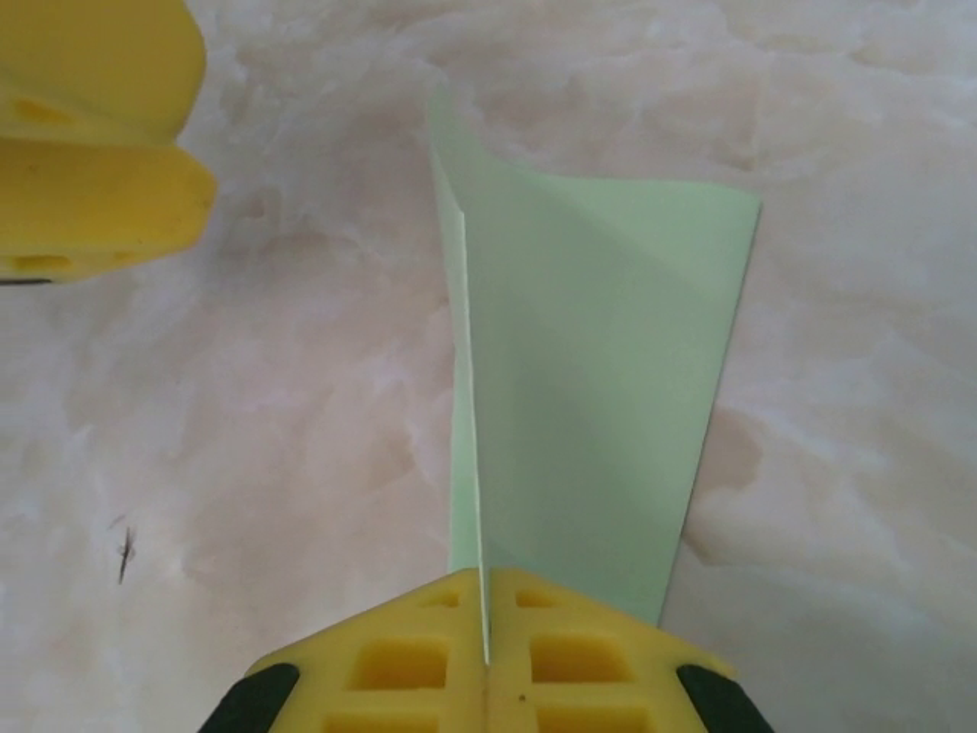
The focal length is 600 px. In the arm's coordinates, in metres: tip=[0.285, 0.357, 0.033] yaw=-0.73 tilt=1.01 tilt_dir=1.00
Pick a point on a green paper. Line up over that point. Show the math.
Green paper: at (596, 286)
Spot straight below the gripper: (524, 623)
Gap right in the picture ~ 0.021 m
Gap up in the picture ~ 0.071 m
Picture right, in the arm's axes = (cos(yaw), sin(yaw)) = (cos(-0.73), sin(-0.73)) = (0.745, -0.667)
Picture up, in the arm's axes = (-sin(yaw), cos(yaw)) = (0.667, 0.745)
Move = gap right * picture right + gap up * picture up = 0.021 * (0.745, -0.667) + 0.071 * (0.667, 0.745) = (0.063, 0.039) m
New position = tip + move = (0.285, 0.357) + (0.063, 0.039) = (0.348, 0.396) m
Distance to move = sqrt(0.063**2 + 0.039**2) = 0.074 m
Already lined up (within 0.02 m)? 0.074 >= 0.02, so no
